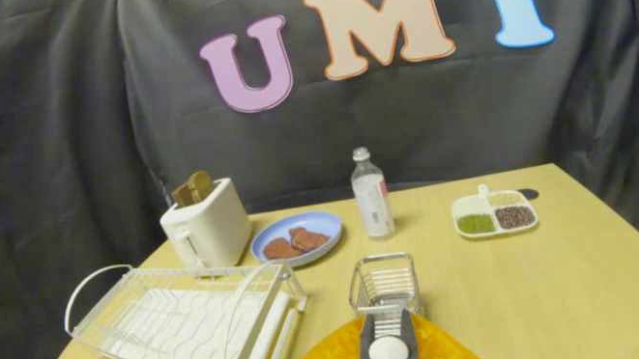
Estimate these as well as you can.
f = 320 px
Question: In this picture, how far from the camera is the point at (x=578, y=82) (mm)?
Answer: About 598 mm.

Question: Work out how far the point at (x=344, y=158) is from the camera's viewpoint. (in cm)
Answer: Estimated at 87.8 cm.

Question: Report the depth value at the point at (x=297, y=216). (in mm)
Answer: I'd estimate 732 mm.

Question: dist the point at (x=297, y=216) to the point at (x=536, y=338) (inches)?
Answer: Looks like 22.3 in.

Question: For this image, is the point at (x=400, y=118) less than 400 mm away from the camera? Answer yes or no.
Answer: no

